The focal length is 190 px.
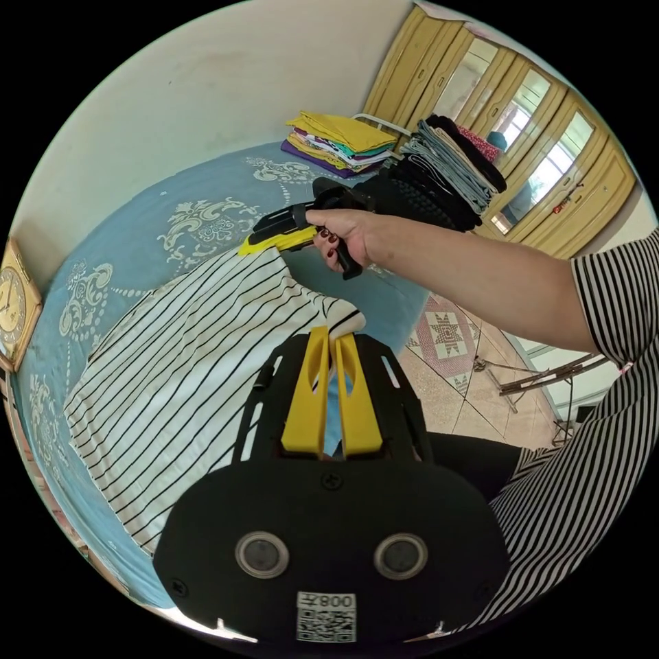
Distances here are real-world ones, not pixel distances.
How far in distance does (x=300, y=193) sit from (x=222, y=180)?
312 millimetres

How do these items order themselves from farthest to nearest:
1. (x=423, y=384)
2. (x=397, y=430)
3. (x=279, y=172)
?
(x=423, y=384)
(x=279, y=172)
(x=397, y=430)

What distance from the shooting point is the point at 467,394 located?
1126 millimetres

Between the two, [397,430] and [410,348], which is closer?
[397,430]

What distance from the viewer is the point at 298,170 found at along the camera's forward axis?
0.618 m

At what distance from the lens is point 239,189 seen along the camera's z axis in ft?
1.618

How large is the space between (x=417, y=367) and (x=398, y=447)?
3.738 ft

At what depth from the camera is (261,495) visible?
0.137ft

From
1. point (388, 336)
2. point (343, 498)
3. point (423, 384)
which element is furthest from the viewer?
point (423, 384)

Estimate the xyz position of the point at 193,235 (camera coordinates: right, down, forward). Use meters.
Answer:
(-0.362, -0.259, 0.383)

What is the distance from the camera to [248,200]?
18.87 inches

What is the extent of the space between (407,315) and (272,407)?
419 millimetres

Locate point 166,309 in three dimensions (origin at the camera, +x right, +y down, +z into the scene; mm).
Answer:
(-324, -51, 291)

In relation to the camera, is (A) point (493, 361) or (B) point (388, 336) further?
(A) point (493, 361)

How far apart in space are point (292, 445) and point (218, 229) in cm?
54.9

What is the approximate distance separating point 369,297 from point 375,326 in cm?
7.3

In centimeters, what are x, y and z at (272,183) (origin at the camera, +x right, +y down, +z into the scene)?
(-21.2, -53.9, 54.0)

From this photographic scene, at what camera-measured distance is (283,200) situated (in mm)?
511

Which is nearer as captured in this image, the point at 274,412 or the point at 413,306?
the point at 274,412

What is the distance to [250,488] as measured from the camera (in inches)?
1.70

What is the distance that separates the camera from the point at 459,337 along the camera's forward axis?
1.282 m

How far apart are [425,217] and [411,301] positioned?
44.0cm

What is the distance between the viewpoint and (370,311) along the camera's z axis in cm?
40.7
